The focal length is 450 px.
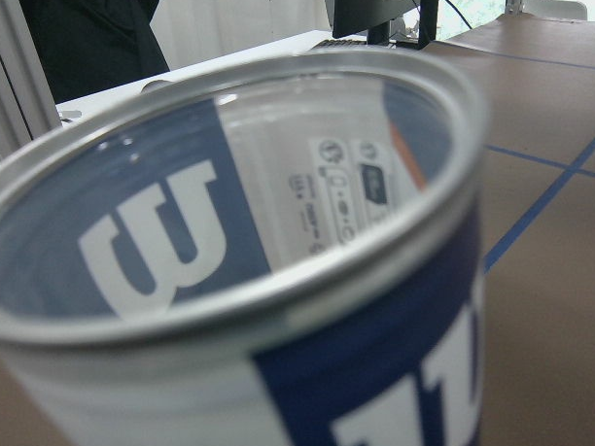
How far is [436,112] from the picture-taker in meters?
0.14

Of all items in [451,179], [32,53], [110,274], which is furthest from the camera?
[32,53]

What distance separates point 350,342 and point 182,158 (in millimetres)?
94

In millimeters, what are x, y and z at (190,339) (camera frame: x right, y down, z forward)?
(-18, 19, 74)

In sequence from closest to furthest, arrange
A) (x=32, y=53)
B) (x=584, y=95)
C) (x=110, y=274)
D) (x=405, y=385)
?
(x=405, y=385) < (x=110, y=274) < (x=32, y=53) < (x=584, y=95)

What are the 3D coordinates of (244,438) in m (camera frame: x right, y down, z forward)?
(-0.010, 0.040, 0.084)

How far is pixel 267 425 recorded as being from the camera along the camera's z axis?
0.274ft

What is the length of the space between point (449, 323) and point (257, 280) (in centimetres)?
8.4

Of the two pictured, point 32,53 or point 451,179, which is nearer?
point 451,179

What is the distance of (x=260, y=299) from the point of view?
0.08 meters

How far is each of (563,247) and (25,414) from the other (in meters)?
0.41

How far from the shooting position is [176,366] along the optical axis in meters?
0.08

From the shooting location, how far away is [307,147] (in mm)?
156

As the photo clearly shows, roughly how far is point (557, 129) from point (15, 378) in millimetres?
622

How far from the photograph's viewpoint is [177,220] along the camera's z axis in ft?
0.51

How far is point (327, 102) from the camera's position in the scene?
5.89 inches

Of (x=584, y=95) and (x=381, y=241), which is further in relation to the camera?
(x=584, y=95)

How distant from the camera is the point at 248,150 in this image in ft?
0.52

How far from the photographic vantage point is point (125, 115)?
143 millimetres

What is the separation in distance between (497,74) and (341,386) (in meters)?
0.81

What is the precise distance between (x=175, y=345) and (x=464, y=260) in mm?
79

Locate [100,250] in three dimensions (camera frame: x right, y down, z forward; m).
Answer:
(-0.059, 0.008, 0.135)

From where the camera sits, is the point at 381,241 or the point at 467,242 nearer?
the point at 381,241
